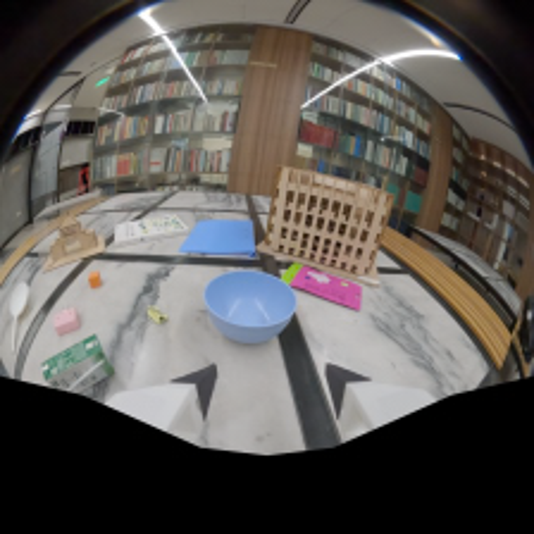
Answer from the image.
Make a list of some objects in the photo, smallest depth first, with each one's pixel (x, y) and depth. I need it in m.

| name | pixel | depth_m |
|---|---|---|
| small yellow toy | [153, 313] | 0.335 |
| orange cube | [94, 280] | 0.364 |
| blue bowl | [244, 306] | 0.388 |
| pink magenta booklet | [334, 289] | 0.511 |
| wooden stand | [332, 225] | 0.577 |
| white patterned book | [156, 227] | 0.688 |
| blue folder | [222, 237] | 0.700 |

